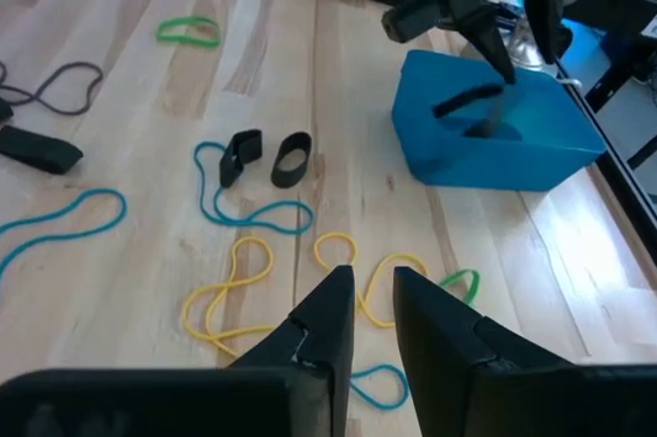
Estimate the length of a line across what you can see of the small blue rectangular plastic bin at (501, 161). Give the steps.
True span ≈ 20.4 cm
Edge pixels: (392, 111), (603, 150)
Span in the image = √((603 - 392)² + (150 - 111)²) = 215 px
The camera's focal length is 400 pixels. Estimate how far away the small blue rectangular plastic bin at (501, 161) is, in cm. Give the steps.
Distance = focal length · true span / span in the image = 400 · 20.4 / 215 = 38.0 cm
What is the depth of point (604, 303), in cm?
34.6
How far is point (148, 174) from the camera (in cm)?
30.2
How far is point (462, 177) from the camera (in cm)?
37.5
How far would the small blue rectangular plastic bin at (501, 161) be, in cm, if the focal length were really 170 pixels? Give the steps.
Distance = focal length · true span / span in the image = 170 · 20.4 / 215 = 16.1 cm
